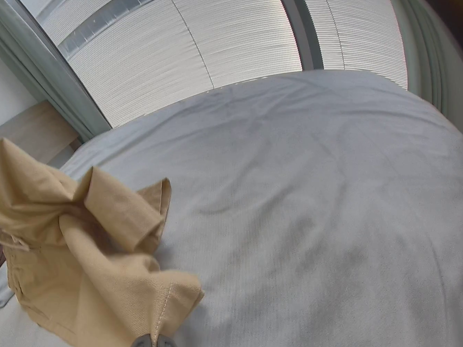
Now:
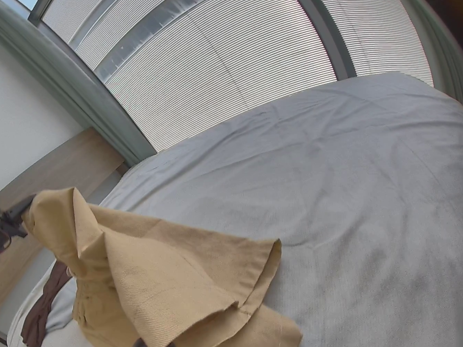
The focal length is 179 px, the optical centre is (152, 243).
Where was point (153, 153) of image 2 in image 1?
[108, 129]
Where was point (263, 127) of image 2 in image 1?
[214, 105]
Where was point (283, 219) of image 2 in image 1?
[208, 188]
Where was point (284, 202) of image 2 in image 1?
[213, 173]
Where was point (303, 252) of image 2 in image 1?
[222, 219]
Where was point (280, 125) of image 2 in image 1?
[231, 104]
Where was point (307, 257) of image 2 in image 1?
[225, 223]
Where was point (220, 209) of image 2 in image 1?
[153, 180]
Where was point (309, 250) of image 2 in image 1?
[228, 217]
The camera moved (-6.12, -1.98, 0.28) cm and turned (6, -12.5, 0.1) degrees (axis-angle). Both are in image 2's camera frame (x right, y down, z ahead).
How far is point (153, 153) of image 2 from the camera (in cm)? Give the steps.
In image 1: (108, 129)
Lens distortion: too large to triangulate
Depth by eye ≈ 127.4 cm
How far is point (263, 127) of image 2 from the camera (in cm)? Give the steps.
In image 1: (214, 105)
Lens distortion: too large to triangulate
Depth by eye ≈ 49.2 cm
